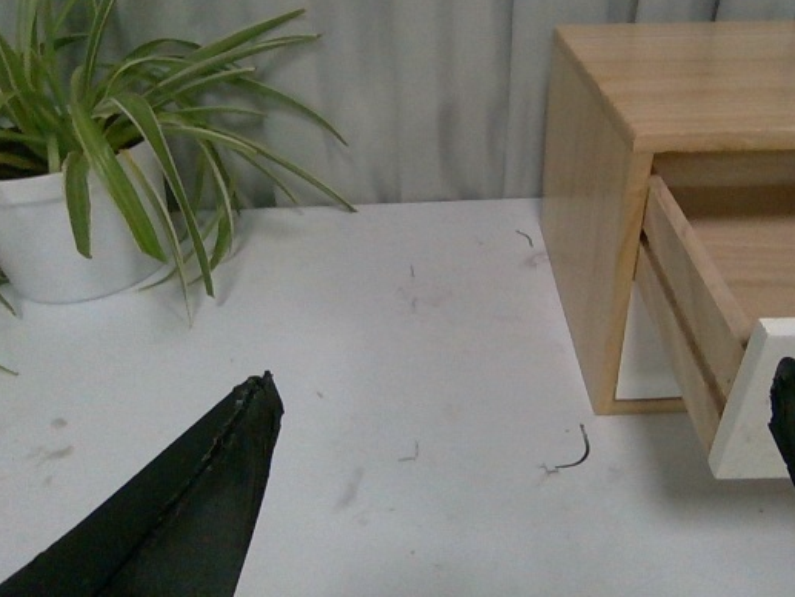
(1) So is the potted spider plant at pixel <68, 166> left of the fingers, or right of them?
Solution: left
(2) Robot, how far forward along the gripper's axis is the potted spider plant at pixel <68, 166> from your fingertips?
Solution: roughly 317 mm
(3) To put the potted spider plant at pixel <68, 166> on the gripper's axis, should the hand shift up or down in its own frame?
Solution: down
